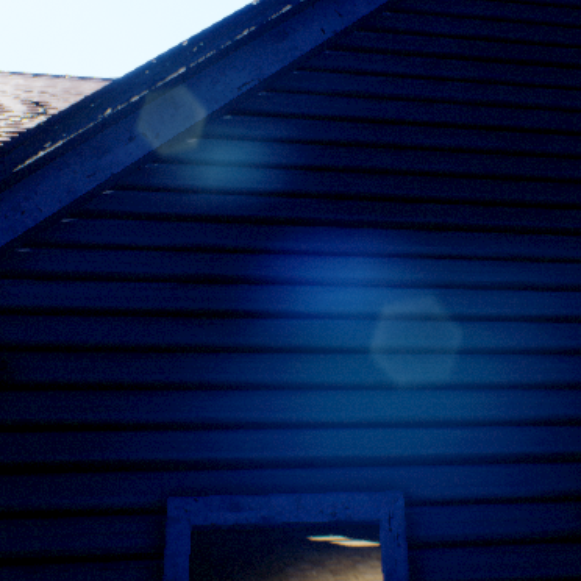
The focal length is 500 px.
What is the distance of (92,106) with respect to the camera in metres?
2.04

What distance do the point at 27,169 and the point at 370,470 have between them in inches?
79.4

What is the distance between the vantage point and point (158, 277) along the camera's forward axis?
96.9 inches

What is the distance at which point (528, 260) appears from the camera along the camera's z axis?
278 cm

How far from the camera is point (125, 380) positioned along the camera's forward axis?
2357 millimetres

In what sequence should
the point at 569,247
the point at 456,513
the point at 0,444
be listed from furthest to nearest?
the point at 569,247 → the point at 456,513 → the point at 0,444

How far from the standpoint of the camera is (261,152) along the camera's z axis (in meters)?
2.65

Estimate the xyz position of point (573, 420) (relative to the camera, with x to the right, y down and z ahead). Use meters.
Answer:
(1.40, 0.62, 2.65)

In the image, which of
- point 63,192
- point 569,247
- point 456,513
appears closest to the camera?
point 63,192

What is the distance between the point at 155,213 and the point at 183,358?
0.74 metres

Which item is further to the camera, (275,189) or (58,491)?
(275,189)

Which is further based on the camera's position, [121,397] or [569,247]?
[569,247]

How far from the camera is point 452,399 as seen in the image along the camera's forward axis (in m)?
2.57

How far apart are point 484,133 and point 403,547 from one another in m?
2.19

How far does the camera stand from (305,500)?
2348 millimetres

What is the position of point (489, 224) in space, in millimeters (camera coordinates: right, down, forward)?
(1102, -384, 2783)

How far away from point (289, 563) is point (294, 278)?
856 cm

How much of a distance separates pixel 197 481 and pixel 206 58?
190 cm

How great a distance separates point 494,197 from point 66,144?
7.38ft

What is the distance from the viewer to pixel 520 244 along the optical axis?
9.15 ft

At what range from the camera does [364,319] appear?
2.57m

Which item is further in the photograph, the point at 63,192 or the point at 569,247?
the point at 569,247

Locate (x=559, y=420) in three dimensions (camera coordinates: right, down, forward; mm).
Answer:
(1326, 619, 2638)
